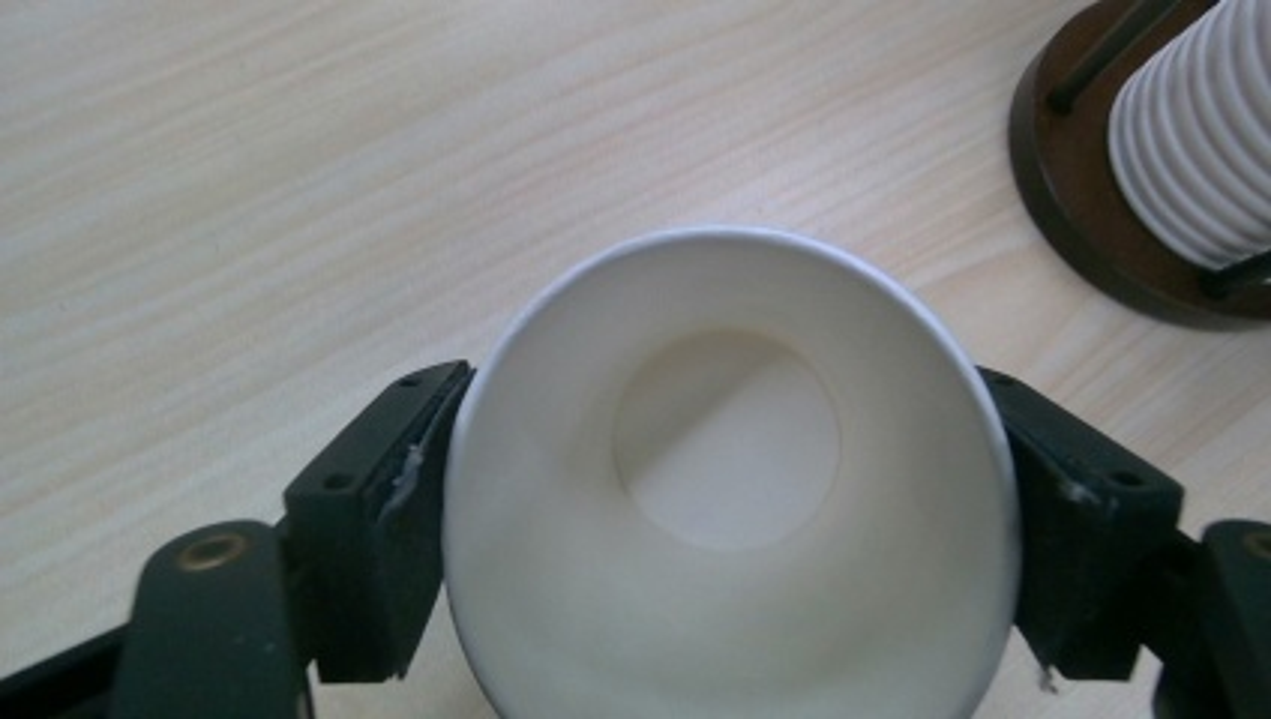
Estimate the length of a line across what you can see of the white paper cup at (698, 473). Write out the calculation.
Real size ≈ 6.9 cm
Edge pixels: (448, 473), (1011, 473)
Size in pixels = 1011 - 448 = 563 px
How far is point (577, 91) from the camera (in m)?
0.191
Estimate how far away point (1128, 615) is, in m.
0.068
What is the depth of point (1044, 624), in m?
0.072
